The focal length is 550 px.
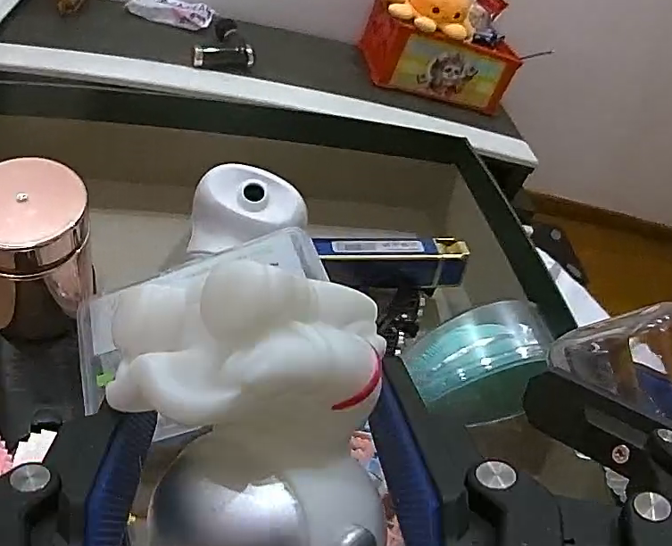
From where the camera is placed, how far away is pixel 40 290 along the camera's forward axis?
165 millimetres

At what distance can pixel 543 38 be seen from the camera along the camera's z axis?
1364 mm

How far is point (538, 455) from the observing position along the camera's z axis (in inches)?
9.27

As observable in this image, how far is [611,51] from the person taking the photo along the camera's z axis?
1415 millimetres

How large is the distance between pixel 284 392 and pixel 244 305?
0.02 meters

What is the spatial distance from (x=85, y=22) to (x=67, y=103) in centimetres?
95.4

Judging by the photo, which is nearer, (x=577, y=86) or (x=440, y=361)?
(x=440, y=361)

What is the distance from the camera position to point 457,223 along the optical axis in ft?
1.03

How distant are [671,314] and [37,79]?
3.338ft

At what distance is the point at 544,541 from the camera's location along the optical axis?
6.8 centimetres

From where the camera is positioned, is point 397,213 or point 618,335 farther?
point 397,213

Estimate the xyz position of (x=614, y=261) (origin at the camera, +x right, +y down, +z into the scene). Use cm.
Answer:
(102.2, -2.3, 182.9)

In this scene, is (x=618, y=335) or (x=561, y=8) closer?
(x=618, y=335)

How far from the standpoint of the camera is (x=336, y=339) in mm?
99

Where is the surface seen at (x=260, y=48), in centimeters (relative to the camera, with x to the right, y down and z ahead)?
(-15.6, -48.6, 111.6)

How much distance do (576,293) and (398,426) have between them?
0.29 meters

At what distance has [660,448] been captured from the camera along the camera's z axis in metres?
0.11

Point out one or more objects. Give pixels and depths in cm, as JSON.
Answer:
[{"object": "copper-coloured canister", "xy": [25, 259], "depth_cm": 15.2}]
